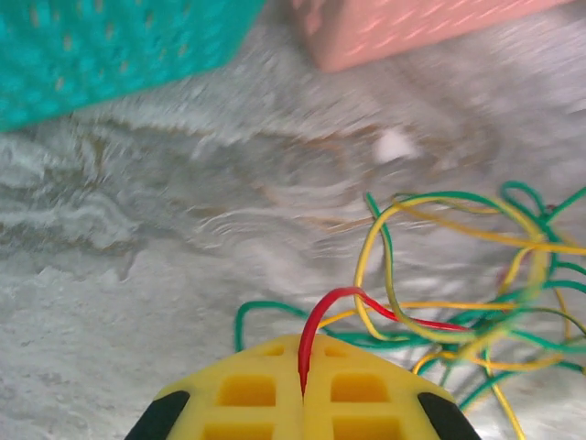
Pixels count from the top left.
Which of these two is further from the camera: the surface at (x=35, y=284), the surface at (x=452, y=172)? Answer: surface at (x=452, y=172)
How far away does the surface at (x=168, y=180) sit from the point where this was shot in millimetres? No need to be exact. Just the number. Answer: 153
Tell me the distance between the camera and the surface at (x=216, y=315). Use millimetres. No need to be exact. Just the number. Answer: 146
